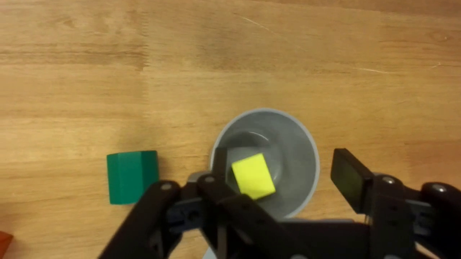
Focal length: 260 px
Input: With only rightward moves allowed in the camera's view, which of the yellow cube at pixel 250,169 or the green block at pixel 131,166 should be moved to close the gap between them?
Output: the green block
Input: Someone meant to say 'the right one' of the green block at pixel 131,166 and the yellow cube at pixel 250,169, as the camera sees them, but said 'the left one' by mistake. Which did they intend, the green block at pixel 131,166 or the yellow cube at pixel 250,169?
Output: the yellow cube
